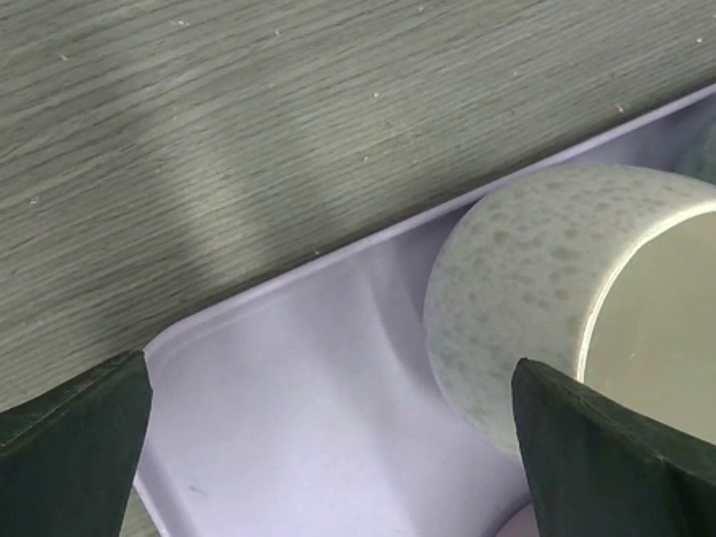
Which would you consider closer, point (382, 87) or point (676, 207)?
point (676, 207)

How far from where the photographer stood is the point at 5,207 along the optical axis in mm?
181

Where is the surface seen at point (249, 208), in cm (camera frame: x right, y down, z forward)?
(-3.5, -1.9, 20.4)

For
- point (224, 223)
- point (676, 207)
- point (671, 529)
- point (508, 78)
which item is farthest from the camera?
point (508, 78)

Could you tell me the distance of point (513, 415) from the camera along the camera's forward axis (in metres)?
0.148

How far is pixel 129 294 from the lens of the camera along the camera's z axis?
0.194m

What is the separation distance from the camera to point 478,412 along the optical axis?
0.576 feet

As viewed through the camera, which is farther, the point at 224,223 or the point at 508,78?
the point at 508,78

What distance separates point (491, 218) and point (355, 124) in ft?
0.200

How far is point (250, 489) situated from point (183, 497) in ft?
0.075

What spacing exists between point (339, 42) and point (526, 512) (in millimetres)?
187

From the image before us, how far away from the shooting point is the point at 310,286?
212mm

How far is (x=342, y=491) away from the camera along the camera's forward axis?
225mm

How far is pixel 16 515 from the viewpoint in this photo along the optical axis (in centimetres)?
8.4

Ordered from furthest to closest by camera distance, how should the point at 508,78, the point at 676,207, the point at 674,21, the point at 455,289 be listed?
the point at 674,21 → the point at 508,78 → the point at 455,289 → the point at 676,207

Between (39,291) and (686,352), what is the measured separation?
0.657 ft

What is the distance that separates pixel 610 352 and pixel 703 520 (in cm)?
15.2

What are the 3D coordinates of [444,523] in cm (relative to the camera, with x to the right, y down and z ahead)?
(3.3, 9.9, 24.0)

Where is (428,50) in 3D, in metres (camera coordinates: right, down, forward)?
(0.024, -0.074, 0.217)

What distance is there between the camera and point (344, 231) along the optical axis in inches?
8.48

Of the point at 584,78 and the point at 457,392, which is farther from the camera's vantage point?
the point at 584,78

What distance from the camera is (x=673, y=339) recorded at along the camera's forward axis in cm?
20.4

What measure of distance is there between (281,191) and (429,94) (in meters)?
0.062
